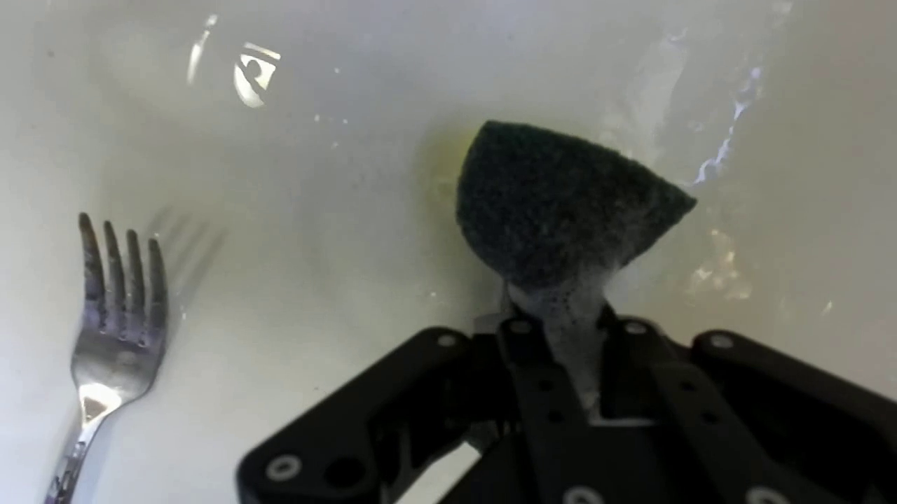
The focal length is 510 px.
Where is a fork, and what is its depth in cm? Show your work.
Position in the image: (119, 356)
Opposite edges: (71, 359), (158, 369)
Size in pixels = √((158 - 71)² + (369 - 359)²) = 88 px
True size ≈ 2.8 cm
Depth = focal length · true size / size in pixels = 510 · 2.8 / 88 = 16.2 cm
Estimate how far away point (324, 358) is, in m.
0.18
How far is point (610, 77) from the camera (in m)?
0.16
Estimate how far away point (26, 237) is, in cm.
16.3
